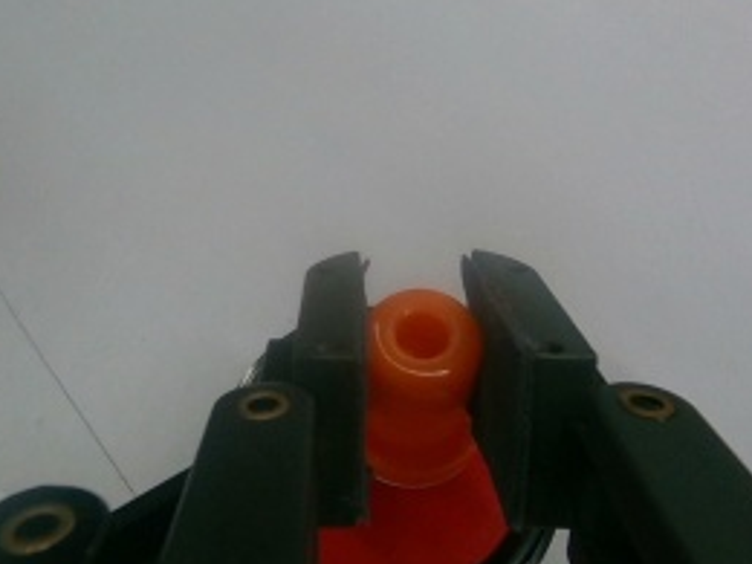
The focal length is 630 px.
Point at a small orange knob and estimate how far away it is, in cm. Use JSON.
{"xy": [423, 328], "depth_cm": 9.5}
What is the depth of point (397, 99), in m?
0.215
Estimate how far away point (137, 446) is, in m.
0.140
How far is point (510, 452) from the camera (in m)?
0.078
